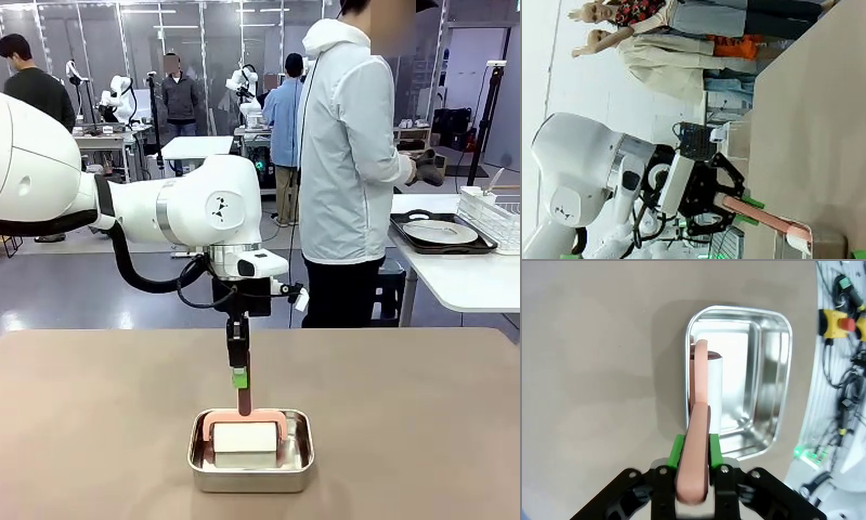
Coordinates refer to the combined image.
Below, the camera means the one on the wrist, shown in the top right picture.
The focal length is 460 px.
camera to the point at 559,51 longer than camera to the point at 637,25? Answer: yes
camera to the point at 760,143 longer than camera to the point at 804,54? Answer: yes
Is the separation between the point at 541,84 and the camera under 200 centimetres? Answer: no
Quick check: how far is the point at 624,76 from the point at 528,71? (Unit: cm) Number only. Answer: 90
330 centimetres: is the point at 624,76 farther than that from the camera? Answer: yes
the depth at the point at 528,71? (Unit: cm) Number only. Answer: 406
